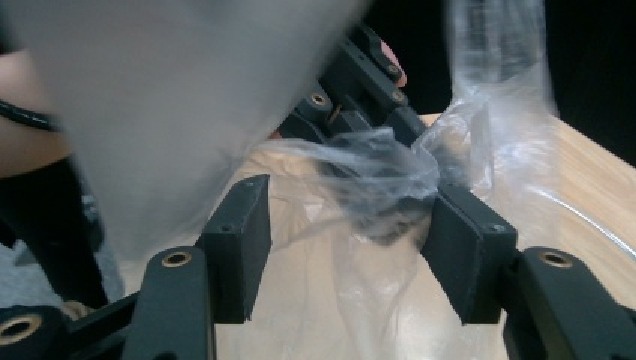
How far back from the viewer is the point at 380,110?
0.126 m

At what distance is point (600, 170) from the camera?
0.401 m

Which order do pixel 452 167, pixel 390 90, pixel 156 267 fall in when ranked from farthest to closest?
pixel 390 90 > pixel 452 167 > pixel 156 267

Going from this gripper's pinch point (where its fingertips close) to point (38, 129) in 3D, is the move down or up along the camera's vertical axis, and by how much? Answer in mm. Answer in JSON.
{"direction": "up", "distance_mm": 46}

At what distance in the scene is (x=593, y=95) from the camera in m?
1.176

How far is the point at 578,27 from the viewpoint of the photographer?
1119 millimetres

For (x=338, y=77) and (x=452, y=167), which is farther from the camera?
(x=338, y=77)

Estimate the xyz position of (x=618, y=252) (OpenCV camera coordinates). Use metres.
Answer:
(0.289, 0.070, 0.310)

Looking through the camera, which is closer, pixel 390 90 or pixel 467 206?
pixel 467 206

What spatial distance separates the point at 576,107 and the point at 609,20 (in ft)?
1.019

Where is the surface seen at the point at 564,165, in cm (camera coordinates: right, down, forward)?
(31.6, -1.8, 41.3)

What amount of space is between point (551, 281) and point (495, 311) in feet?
0.062

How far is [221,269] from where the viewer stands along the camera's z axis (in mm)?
71

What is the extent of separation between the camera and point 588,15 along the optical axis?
1082mm

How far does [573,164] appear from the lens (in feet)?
1.357

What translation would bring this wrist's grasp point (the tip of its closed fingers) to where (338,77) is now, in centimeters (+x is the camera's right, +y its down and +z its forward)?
(0.0, -4.9, 2.2)

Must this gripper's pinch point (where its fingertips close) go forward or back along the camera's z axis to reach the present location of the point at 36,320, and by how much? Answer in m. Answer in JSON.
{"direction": "back", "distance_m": 0.058}

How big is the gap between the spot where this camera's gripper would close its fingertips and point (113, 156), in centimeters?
8.3

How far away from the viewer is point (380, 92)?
0.119 metres

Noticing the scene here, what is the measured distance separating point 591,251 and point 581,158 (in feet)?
0.539

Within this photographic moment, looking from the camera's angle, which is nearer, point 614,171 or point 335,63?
point 335,63

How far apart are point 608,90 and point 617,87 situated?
2.9cm

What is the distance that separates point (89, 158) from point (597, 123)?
1576 mm

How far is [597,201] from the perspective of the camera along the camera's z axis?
362 mm

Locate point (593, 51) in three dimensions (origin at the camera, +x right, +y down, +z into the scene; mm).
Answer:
(953, -442, 1118)

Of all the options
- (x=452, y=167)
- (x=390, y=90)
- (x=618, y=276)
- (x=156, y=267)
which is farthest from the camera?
(x=618, y=276)

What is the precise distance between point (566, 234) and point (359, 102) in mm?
323
